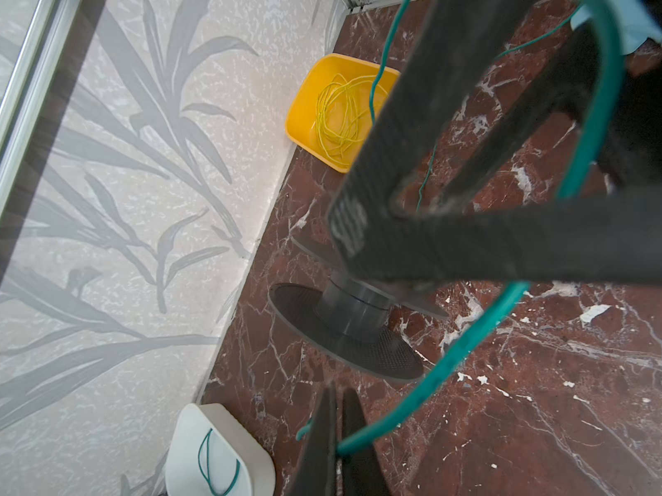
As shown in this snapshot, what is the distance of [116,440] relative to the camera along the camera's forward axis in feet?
1.91

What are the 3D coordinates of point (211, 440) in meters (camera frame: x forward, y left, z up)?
(0.587, 0.245, -0.372)

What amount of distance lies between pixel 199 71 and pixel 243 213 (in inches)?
10.15

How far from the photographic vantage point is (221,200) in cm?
58.8

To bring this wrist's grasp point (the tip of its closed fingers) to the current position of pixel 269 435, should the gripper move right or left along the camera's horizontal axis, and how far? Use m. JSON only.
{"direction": "left", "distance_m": 0.111}

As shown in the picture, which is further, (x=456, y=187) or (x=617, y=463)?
(x=617, y=463)

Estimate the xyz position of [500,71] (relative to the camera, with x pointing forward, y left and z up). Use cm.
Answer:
(38.7, -24.1, 23.6)

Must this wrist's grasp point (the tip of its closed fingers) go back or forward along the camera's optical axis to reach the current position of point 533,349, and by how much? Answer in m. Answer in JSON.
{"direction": "forward", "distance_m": 0.210}

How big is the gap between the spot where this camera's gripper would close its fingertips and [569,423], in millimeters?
323

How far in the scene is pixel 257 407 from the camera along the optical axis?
1.763 feet

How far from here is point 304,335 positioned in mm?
251

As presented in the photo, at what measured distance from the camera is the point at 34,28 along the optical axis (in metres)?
0.34

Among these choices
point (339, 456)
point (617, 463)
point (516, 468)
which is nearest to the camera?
point (339, 456)

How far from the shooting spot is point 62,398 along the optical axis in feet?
1.62

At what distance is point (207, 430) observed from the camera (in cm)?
59.5

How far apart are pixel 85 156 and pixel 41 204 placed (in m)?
0.09

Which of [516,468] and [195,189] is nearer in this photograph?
[516,468]

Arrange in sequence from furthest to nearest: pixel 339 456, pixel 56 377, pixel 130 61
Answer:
pixel 56 377, pixel 130 61, pixel 339 456

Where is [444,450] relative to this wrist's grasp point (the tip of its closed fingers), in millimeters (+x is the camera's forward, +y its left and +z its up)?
(244, -137, -182)

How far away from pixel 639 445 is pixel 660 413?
0.03 m

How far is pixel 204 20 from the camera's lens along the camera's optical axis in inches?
18.82

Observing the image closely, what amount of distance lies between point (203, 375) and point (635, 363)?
2.477 ft

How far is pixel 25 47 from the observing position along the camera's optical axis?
1.104 feet

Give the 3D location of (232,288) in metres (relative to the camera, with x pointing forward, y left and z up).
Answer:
(0.669, 0.231, -0.089)

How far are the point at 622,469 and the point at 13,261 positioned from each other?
2.466 feet

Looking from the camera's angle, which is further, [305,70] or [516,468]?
[305,70]

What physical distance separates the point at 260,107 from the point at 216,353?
52.5cm
